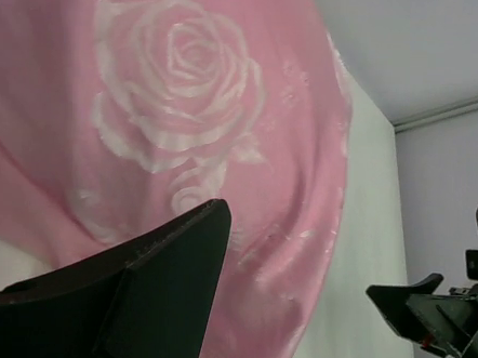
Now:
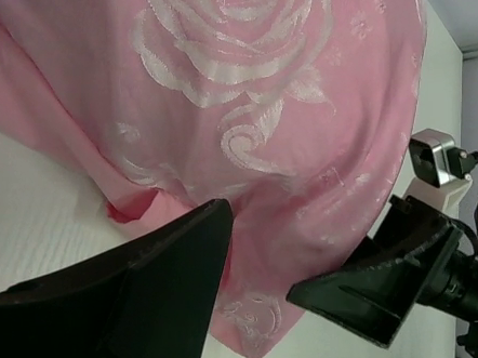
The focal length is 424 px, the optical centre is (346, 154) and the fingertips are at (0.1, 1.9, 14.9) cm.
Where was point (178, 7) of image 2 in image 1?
[132, 88]
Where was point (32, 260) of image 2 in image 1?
out of view
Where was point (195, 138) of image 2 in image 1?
[148, 201]
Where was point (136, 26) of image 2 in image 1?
[95, 106]
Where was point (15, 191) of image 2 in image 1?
out of view
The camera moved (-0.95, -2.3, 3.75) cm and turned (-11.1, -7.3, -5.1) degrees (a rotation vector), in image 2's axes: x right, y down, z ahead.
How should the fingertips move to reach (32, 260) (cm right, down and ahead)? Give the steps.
In image 1: out of view, so can't triangulate
Depth ≈ 26.2 cm
Right of the camera ≈ -19.7 cm
Down from the camera ≈ 6.6 cm
Offset = (right, down, depth) - fingertips = (-19.7, 6.6, 26.2) - (0.1, 1.9, 14.9) = (-19.8, 4.7, 11.3) cm
Is that point where the fingertips would close? no
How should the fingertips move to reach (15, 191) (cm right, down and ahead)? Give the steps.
In image 1: out of view, so can't triangulate
Depth ≈ 25.6 cm
Right of the camera ≈ -20.3 cm
Down from the camera ≈ 2.3 cm
Offset = (right, down, depth) - fingertips = (-20.3, 2.3, 25.6) - (0.1, 1.9, 14.9) = (-20.4, 0.4, 10.7) cm
Is that point where the fingertips would close? no
